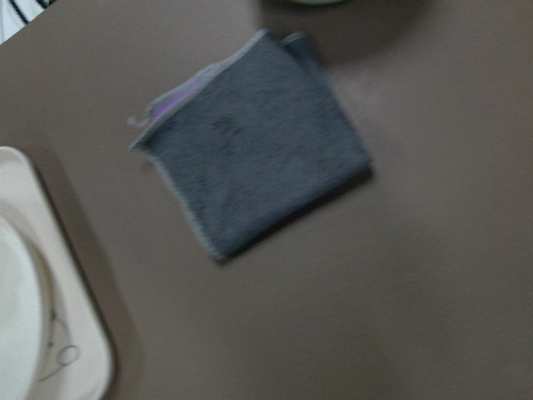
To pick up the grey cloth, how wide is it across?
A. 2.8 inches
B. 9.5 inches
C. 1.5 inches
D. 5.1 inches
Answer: D. 5.1 inches
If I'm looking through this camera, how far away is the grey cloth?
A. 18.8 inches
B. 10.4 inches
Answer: B. 10.4 inches
